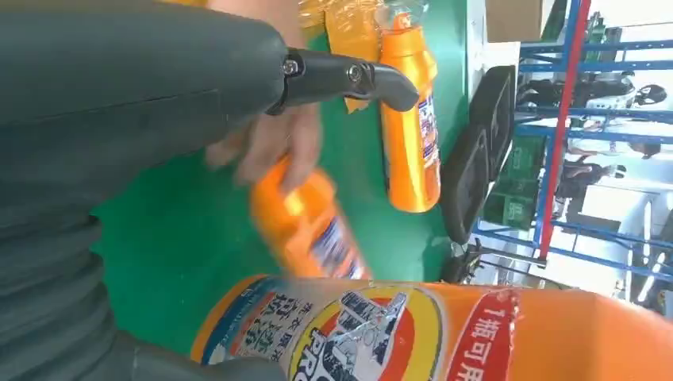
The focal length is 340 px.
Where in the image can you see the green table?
(182,215)

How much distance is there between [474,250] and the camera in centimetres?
87.7
